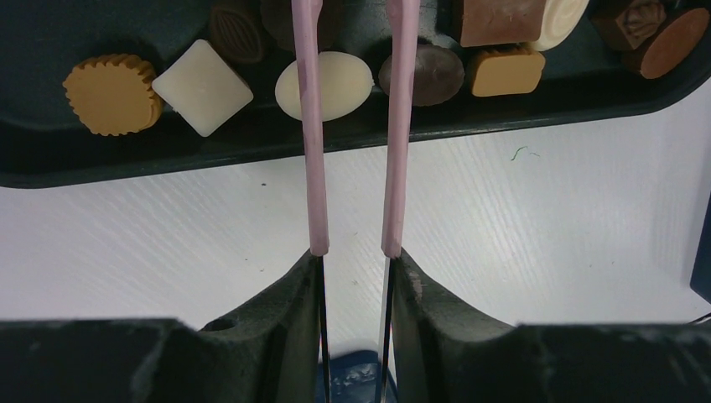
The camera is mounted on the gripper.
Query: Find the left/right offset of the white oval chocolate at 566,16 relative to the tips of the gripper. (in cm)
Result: Best guess: 8.9 centimeters right.
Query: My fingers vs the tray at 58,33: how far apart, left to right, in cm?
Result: For the tray at 58,33: 10.8 centimeters left.
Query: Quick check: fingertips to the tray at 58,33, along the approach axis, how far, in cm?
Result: Around 5.1 centimeters forward.
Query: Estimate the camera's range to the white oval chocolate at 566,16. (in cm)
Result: 15.2 centimeters, roughly.
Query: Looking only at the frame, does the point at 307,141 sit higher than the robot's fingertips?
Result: Yes.
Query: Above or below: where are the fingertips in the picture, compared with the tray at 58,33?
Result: The fingertips appear below the tray at 58,33 in the picture.
